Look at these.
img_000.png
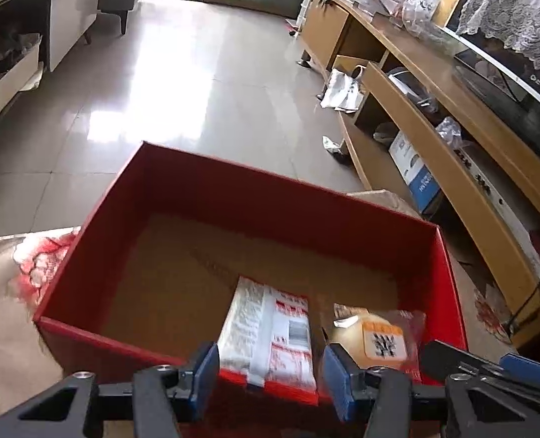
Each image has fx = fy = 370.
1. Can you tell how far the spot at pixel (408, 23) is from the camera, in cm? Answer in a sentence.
Looking through the camera, the spot at pixel (408, 23) is about 94.3 cm away.
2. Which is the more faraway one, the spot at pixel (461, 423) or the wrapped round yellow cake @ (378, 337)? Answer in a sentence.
Comparing the wrapped round yellow cake @ (378, 337) and the spot at pixel (461, 423), the more distant object is the wrapped round yellow cake @ (378, 337).
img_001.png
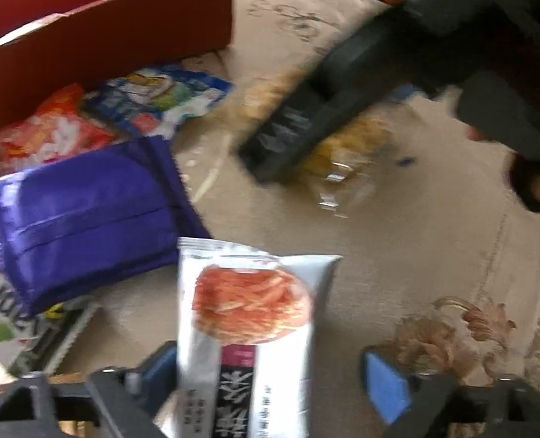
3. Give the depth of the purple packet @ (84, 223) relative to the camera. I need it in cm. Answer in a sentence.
In this image, the depth of the purple packet @ (84, 223) is roughly 15.1 cm.
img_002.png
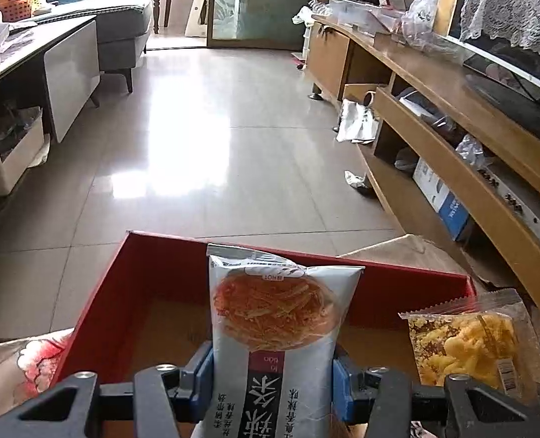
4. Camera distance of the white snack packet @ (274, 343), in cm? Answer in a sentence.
Relative to the camera, the white snack packet @ (274, 343) sits at a depth of 12.4 cm.
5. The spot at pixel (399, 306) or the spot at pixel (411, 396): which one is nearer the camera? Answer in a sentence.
In the comparison between the spot at pixel (399, 306) and the spot at pixel (411, 396), the closer to the camera is the spot at pixel (411, 396).
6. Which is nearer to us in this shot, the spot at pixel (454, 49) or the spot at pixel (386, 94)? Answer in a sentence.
In this photo, of the spot at pixel (454, 49) and the spot at pixel (386, 94), the one closer to the camera is the spot at pixel (386, 94).
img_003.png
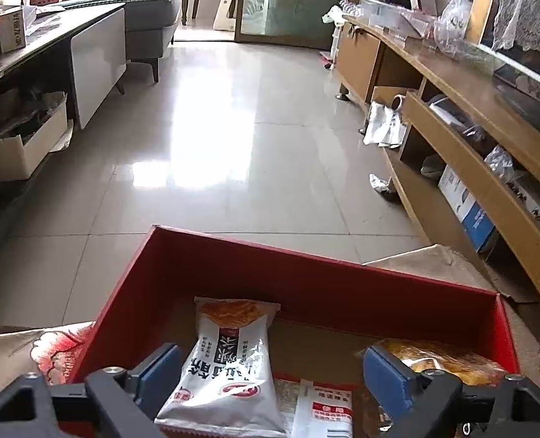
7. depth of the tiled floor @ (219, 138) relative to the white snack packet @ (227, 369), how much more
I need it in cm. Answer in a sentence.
In this image, the tiled floor @ (219, 138) is behind the white snack packet @ (227, 369) by roughly 93.3 cm.
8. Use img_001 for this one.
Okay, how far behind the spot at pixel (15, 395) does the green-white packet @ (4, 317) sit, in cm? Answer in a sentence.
Behind the spot at pixel (15, 395), at a greater camera distance, sits the green-white packet @ (4, 317), by 6.4 cm.
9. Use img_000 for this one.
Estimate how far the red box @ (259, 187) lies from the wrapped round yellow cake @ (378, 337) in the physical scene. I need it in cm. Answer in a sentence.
The segment joining the wrapped round yellow cake @ (378, 337) and the red box @ (259, 187) has a length of 15.5 cm.
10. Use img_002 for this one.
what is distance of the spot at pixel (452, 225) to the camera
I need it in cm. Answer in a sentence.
The distance from the camera to the spot at pixel (452, 225) is 67.4 cm.
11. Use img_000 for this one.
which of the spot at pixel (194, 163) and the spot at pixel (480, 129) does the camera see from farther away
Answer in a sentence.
From the camera's viewpoint, the farther of the spot at pixel (194, 163) and the spot at pixel (480, 129) is the spot at pixel (480, 129).
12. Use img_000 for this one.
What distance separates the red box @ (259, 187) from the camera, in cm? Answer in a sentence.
The depth of the red box @ (259, 187) is 31.4 cm.
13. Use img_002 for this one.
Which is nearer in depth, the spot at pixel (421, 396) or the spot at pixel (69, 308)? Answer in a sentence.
From the camera's viewpoint, the closer of the spot at pixel (421, 396) and the spot at pixel (69, 308) is the spot at pixel (421, 396).
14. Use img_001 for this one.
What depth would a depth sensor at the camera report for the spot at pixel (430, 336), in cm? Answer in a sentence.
In camera coordinates, the spot at pixel (430, 336) has a depth of 15.9 cm.
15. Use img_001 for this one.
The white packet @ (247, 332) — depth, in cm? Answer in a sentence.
The distance from the camera to the white packet @ (247, 332) comes out to 12.7 cm.
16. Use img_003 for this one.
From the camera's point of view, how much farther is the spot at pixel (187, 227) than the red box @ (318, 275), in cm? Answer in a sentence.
Behind the red box @ (318, 275), at a greater camera distance, sits the spot at pixel (187, 227), by 52.8 cm.
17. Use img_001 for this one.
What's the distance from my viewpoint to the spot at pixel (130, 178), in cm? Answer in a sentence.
Along the camera's viewing axis, the spot at pixel (130, 178) is 17.2 cm out.
